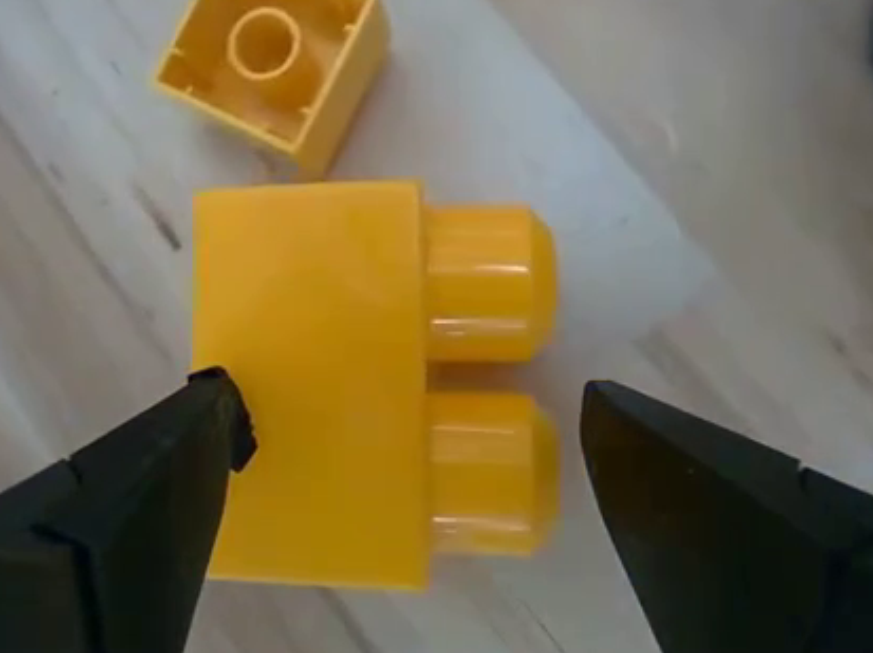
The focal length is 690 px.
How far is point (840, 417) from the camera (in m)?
0.121
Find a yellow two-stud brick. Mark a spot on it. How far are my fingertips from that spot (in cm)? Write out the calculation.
Where the fingertips would meet: pixel (411, 405), depth ~ 10.9 cm
Yellow two-stud brick: pixel (366, 381), depth ~ 10.3 cm
Forward = object depth - fingertip depth = 10.3 - 10.9 = -0.6 cm
Right of the fingertips ~ -0.7 cm
Down from the fingertips ~ -0.5 cm
Distance = sqrt(forward**2 + right**2 + down**2) = sqrt((-0.6)**2 + (-0.7)**2 + (-0.5)**2) = 1.0 cm
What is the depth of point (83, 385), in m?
0.146
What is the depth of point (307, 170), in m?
0.129
